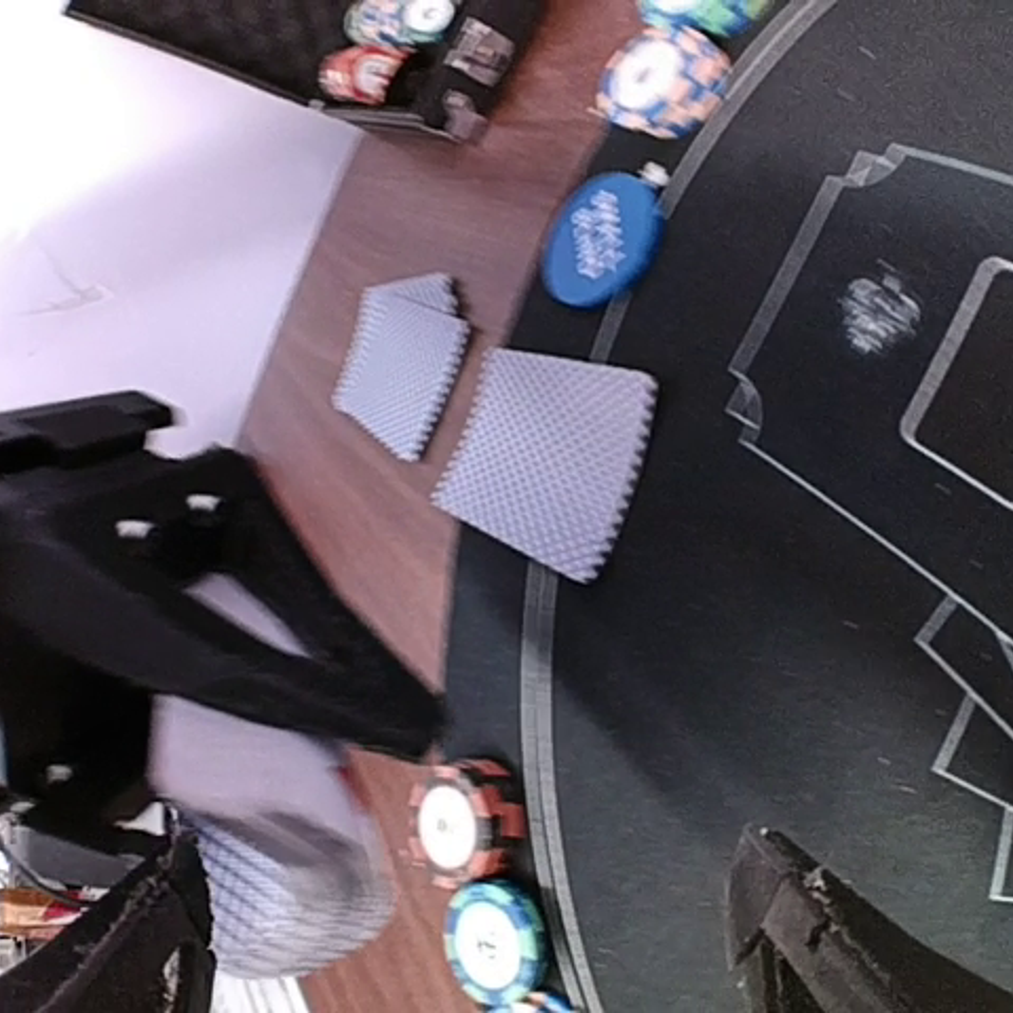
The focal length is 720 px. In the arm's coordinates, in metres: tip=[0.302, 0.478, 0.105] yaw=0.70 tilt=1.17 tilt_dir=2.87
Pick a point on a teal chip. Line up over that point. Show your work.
Teal chip: at (497, 929)
Going straight down, the gripper lands at: (774, 840)
Offset right in the picture ≈ -0.087 m
Offset up in the picture ≈ -0.024 m
Picture right, in the arm's axes = (cos(yaw), sin(yaw)) = (cos(0.70), sin(0.70)) = (0.765, 0.644)
Picture up, in the arm's axes = (-sin(yaw), cos(yaw)) = (-0.644, 0.765)
Move = offset right × picture right + offset up × picture up = -0.087 × (0.765, 0.644) + (-0.024) × (-0.644, 0.765) = (-0.051, -0.074) m
Goal = tip + move = (0.302, 0.478) + (-0.051, -0.074) = (0.251, 0.404) m
Length of the move = √((-0.051)² + (-0.074)²) = 0.090 m
Lined up before the move (within 0.02 m)? 0.090 ≥ 0.02, so no
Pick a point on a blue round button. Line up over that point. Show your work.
Blue round button: at (608, 226)
Going straight down, the gripper lands at: (774, 840)
Offset right in the picture ≈ -0.013 m
Offset up in the picture ≈ 0.183 m
Picture right, in the arm's axes = (cos(yaw), sin(yaw)) = (cos(0.70), sin(0.70)) = (0.765, 0.644)
Picture up, in the arm's axes = (-sin(yaw), cos(yaw)) = (-0.644, 0.765)
Move = offset right × picture right + offset up × picture up = -0.013 × (0.765, 0.644) + 0.183 × (-0.644, 0.765) = (-0.128, 0.132) m
Goal = tip + move = (0.302, 0.478) + (-0.128, 0.132) = (0.174, 0.610) m
Length of the move = √((-0.128)² + 0.132²) = 0.184 m
Lined up before the move (within 0.02 m)? 0.184 ≥ 0.02, so no
